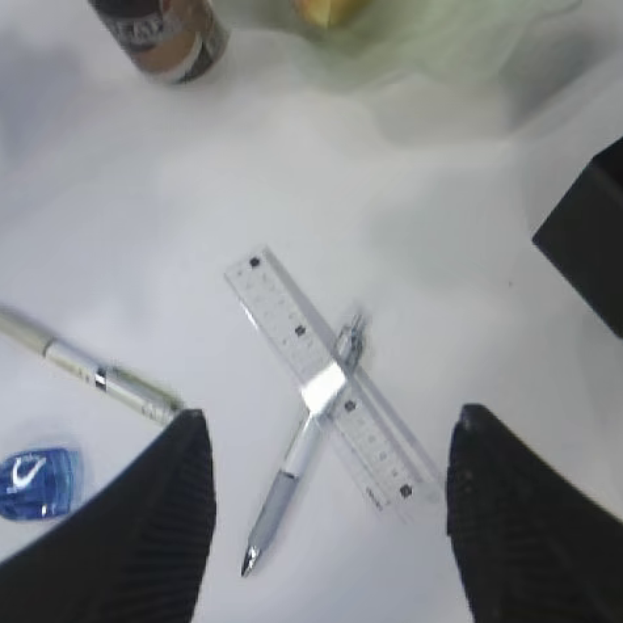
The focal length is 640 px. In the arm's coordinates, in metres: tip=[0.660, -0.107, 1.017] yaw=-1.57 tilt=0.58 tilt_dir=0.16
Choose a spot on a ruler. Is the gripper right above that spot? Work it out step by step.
Ruler: pixel (331, 387)
Going straight down, the gripper lands at: (362, 399)
Error right in the image ≈ -0.016 m
Error up in the image ≈ 0.006 m
Image right, in the arm's axes = (cos(yaw), sin(yaw)) = (cos(-1.57), sin(-1.57)) = (0.001, -1.000)
Image up, in the arm's axes = (-sin(yaw), cos(yaw)) = (1.000, 0.001)
Move = error right × image right + error up × image up = -0.016 × (0.001, -1.000) + 0.006 × (1.000, 0.001) = (0.006, 0.016) m
Target = tip + move = (0.660, -0.107) + (0.006, 0.016) = (0.666, -0.091) m
Distance to move = √(0.006² + 0.016²) = 0.017 m
Lined up (within 0.02 m)? 0.017 < 0.02, so yes
